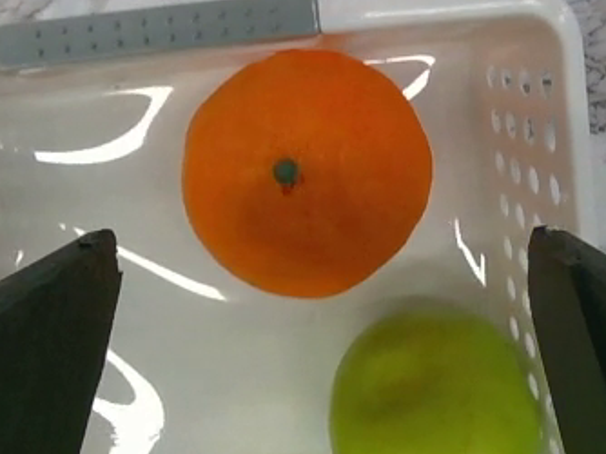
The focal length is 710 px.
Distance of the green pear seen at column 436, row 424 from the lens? 21.7 cm, roughly.
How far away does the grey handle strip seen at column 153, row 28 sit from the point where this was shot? It's 17.1 cm away.
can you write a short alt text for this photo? an orange citrus-like fruit and a yellow-green fruit sit in a pale basket, with dark gripper fingers at the sides.
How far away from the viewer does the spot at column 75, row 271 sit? Approximately 13.0 cm.
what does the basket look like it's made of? it looks like shiny, pale plastic.
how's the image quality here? a bit soft and blurry, with bright glare spots
